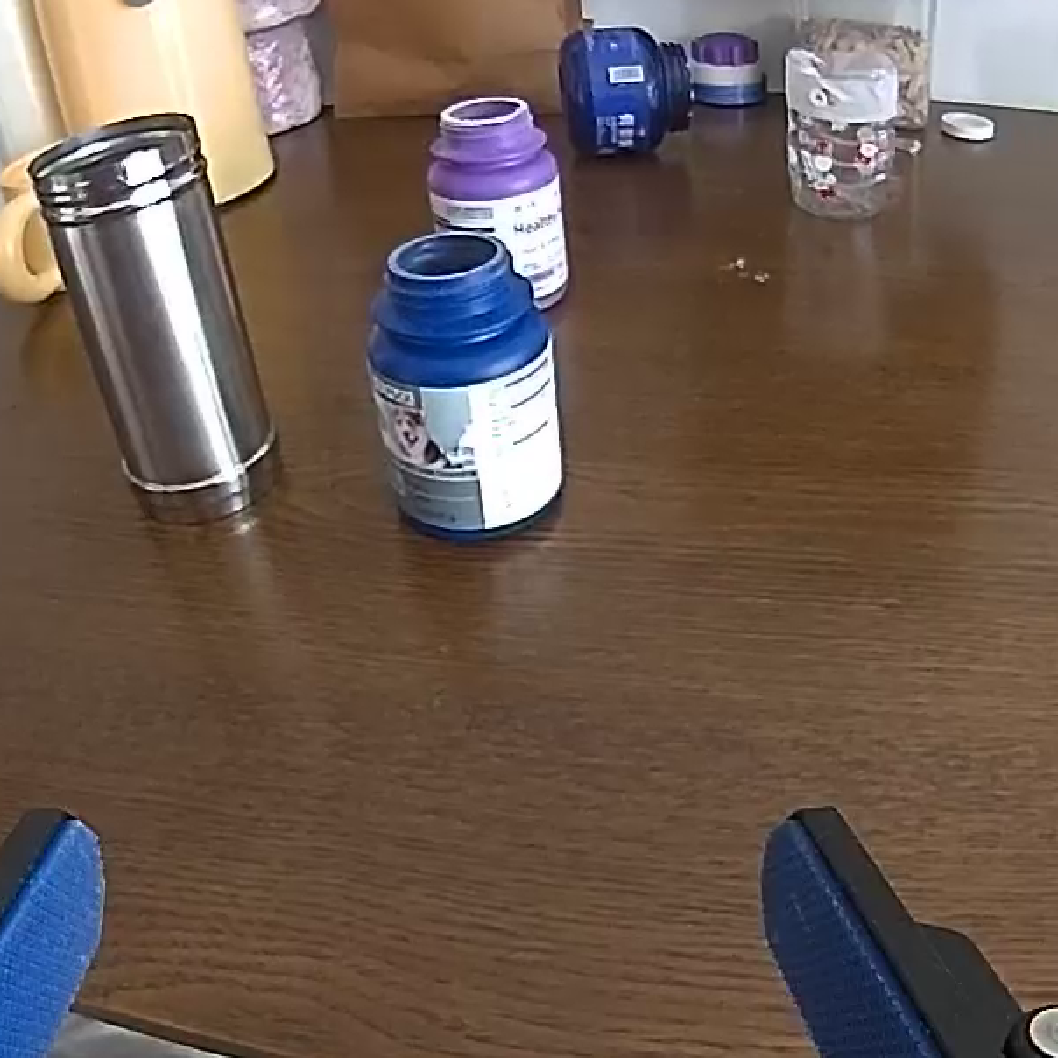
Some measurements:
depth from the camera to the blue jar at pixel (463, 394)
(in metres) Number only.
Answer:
0.34
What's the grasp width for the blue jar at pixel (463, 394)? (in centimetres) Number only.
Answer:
6
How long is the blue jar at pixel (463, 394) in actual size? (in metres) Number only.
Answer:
0.11
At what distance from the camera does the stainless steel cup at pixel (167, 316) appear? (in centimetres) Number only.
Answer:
37
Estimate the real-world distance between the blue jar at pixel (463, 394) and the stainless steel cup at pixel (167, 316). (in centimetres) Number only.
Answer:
11
